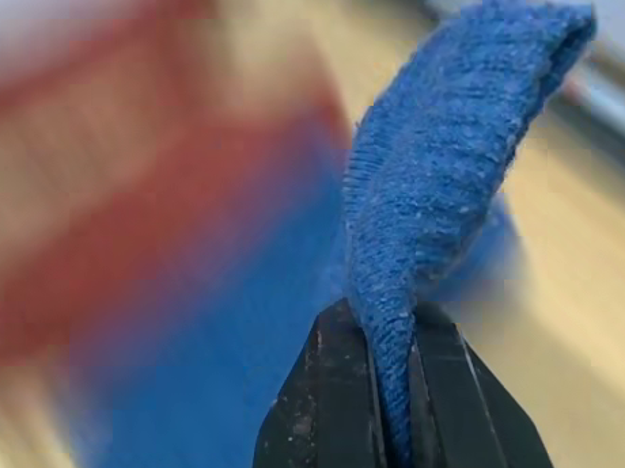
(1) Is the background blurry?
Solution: Yes, the background is very blurry.
(2) Which object lies further away from the lens, the point near (439, 163) or the point at (519, 255)?
Solution: The point at (519, 255).
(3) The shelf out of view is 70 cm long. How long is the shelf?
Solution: The shelf is 70 cm long.
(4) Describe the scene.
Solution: A dark gripper at the bottom of the view is pinching a piece of blue ribbed knit fabric, which sticks up and bends to the right. Behind it, the background is very blurry, with a blue area, a reddish-brown shape on the left and a pale tan surface.
